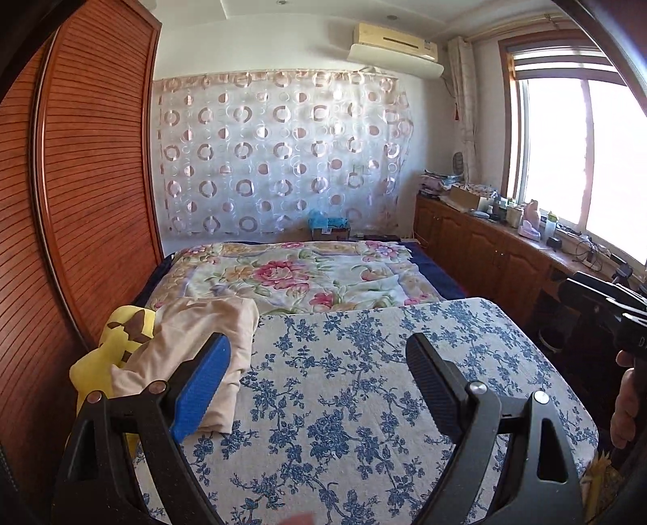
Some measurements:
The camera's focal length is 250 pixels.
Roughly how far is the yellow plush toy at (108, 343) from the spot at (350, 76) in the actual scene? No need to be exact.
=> 2.3 m
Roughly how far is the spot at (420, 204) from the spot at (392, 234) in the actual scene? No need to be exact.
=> 0.4 m
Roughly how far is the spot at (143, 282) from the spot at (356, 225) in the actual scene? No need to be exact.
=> 1.8 m
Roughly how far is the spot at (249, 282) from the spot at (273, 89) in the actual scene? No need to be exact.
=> 1.6 m
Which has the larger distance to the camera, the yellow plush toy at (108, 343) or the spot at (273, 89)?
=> The spot at (273, 89)
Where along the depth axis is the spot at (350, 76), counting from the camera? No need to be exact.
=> 1.6 m
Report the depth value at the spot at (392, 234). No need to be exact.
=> 2.3 m
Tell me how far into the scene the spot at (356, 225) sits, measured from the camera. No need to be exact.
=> 2.2 m
